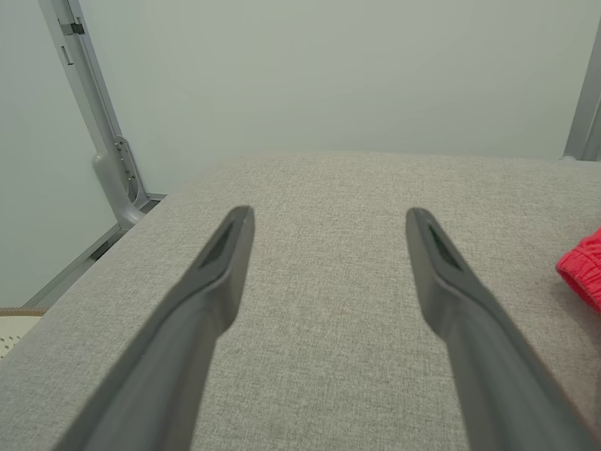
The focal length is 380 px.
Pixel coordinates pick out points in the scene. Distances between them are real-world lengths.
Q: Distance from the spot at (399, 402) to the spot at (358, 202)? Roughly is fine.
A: 7 inches
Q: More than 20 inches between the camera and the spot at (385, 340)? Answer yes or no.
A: no
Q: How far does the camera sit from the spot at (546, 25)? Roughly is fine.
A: 22 inches
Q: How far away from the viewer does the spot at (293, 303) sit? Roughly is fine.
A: 10 inches
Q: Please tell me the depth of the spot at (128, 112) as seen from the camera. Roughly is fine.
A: 35 inches
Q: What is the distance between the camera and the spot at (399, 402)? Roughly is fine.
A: 8 inches
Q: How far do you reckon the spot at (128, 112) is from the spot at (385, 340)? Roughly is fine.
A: 34 inches
